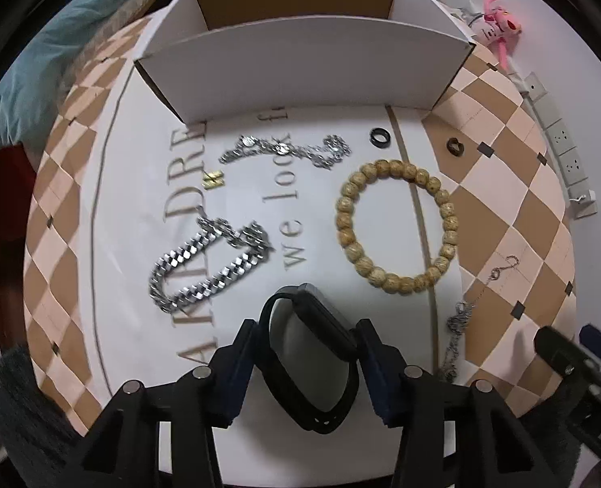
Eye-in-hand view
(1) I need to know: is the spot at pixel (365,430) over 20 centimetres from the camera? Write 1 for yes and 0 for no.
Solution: 0
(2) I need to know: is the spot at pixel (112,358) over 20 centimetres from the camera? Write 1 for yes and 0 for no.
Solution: 0
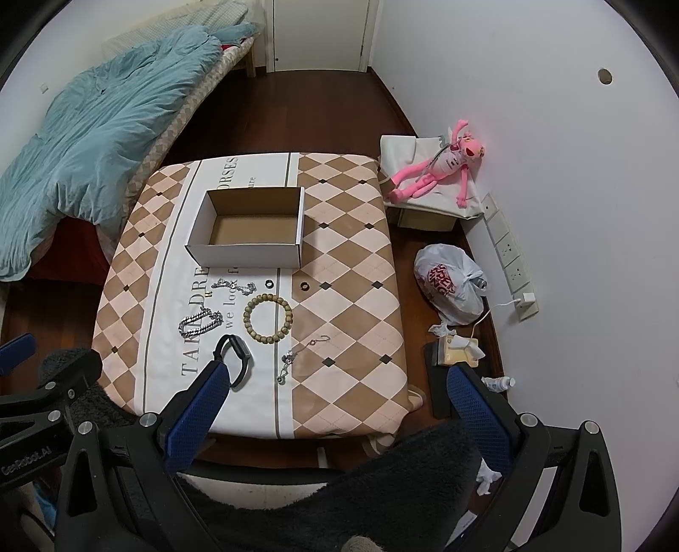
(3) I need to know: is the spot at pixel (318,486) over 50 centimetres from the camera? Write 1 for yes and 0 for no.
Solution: 0
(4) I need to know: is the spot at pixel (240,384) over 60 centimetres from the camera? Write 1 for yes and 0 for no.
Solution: 0
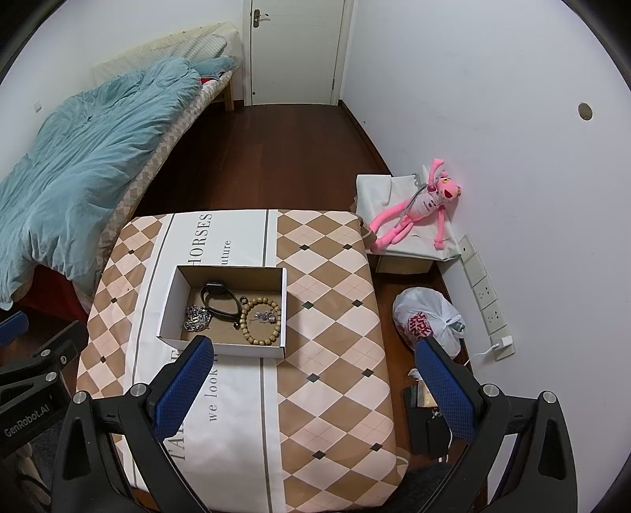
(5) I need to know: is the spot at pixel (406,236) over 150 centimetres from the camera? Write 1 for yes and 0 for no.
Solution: 0
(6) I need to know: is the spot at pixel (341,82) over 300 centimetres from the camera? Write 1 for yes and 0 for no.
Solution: 0
